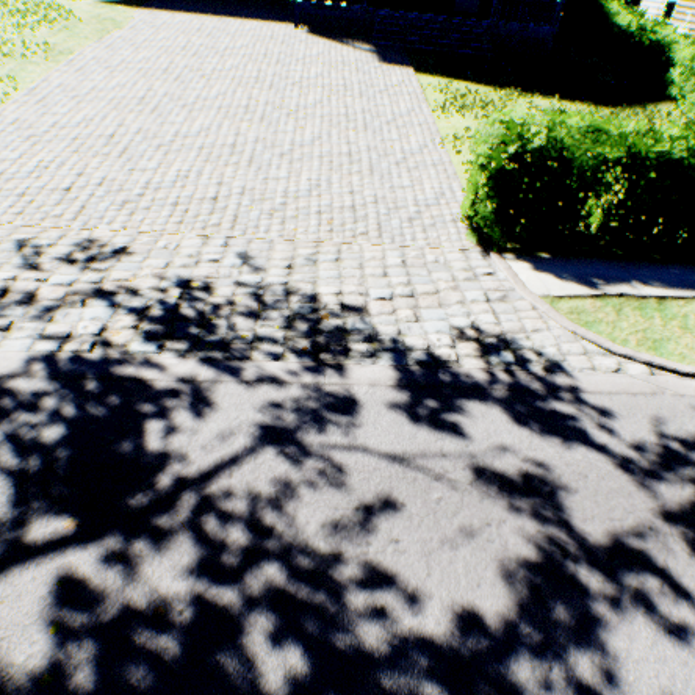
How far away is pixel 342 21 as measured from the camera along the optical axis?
850 inches

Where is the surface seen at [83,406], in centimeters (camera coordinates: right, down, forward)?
(-263, 60, 516)

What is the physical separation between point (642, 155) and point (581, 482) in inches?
226

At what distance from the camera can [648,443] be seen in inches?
203

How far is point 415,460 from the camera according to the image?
189 inches

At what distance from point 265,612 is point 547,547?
237 centimetres

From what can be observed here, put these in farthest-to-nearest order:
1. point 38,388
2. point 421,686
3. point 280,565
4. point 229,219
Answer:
1. point 229,219
2. point 38,388
3. point 280,565
4. point 421,686

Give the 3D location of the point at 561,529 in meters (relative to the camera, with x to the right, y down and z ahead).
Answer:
(1.90, 1.61, 4.27)

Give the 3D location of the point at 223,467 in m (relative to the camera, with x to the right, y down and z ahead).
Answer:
(-1.13, 1.11, 4.64)

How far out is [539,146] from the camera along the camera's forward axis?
7.59 metres

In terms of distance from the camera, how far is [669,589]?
12.7ft

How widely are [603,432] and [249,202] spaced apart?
7.05 m

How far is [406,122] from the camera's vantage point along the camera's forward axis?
42.9 ft

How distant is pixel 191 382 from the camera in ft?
18.1

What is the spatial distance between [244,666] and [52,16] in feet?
68.1

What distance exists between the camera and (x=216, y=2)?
22.1 meters

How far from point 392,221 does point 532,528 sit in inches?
249

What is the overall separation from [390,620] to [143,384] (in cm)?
350

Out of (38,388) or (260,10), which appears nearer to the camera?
(38,388)

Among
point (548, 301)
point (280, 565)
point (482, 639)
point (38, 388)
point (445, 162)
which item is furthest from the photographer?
point (445, 162)

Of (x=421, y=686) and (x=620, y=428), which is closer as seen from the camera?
(x=421, y=686)

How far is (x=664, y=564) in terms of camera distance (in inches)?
159

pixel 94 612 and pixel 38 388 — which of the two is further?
pixel 38 388
